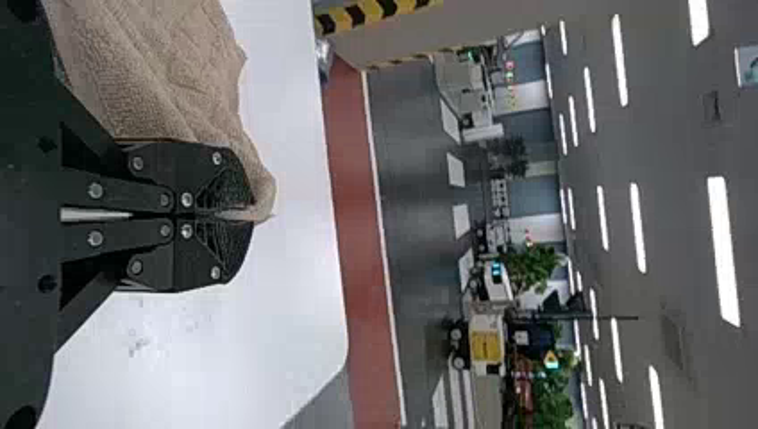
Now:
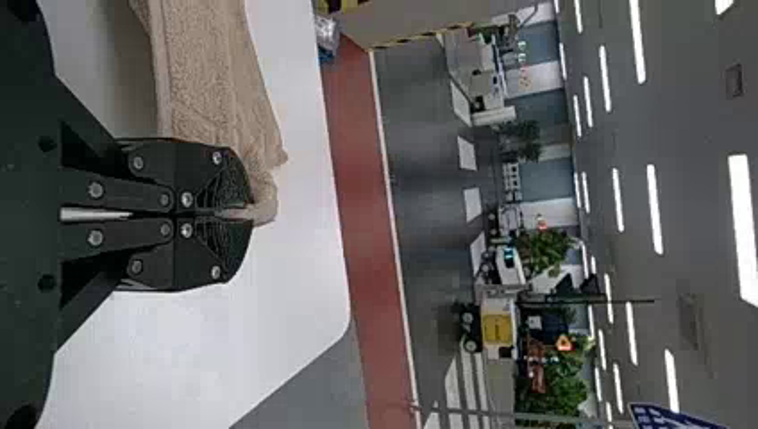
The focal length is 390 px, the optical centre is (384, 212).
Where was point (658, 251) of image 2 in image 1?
[642, 269]
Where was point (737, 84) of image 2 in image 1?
[714, 111]
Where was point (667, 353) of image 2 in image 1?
[651, 370]
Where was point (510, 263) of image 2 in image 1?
[498, 279]
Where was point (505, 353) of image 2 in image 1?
[492, 369]
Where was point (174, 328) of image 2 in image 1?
[189, 368]
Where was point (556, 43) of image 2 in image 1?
[542, 64]
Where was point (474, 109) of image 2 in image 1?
[463, 127]
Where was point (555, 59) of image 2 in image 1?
[541, 79]
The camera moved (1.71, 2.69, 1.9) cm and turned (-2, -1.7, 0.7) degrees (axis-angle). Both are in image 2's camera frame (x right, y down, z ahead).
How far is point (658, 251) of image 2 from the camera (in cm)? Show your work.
Match in image 1: (642, 269)
Lens distortion: small
Corrected for the turn = (642, 269) rotated by (2, 1.7, -0.7) degrees = (658, 253)
Parallax in y = 253 - 251 = 2 px, too small to triangulate
Depth ~ 550.8 cm
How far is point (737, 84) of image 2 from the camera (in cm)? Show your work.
Match in image 1: (714, 111)
Lens distortion: small
Corrected for the turn = (714, 111) rotated by (2, 1.7, -0.7) degrees = (736, 89)
Parallax in y = 89 - 84 = 5 px, too small to triangulate
Depth ~ 308.7 cm
